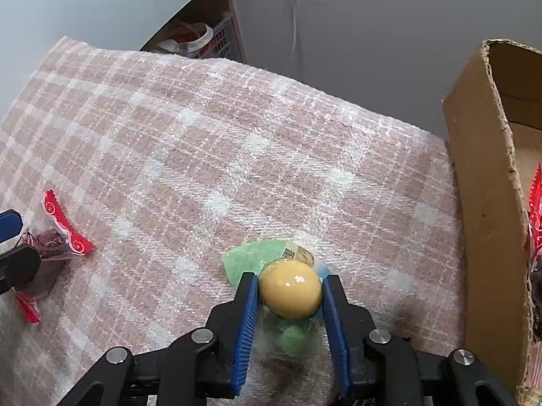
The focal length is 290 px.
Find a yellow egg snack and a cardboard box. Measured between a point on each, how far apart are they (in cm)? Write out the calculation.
Yellow egg snack: at (289, 290), depth ≈ 11.1 cm
Cardboard box: at (488, 177), depth ≈ 9.5 cm
Offset in the image plane ≈ 9.3 cm
Depth offset = 11.1 − 9.5 = 1.6 cm
Straight-line distance = √(offset in the image plane² + depth offset²) = √(9.3² + 1.6²) = 9.4 cm
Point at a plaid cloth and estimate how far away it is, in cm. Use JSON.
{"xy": [202, 150], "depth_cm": 15.0}
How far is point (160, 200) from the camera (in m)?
0.143
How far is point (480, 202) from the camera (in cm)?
10.5
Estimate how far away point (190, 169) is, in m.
0.147
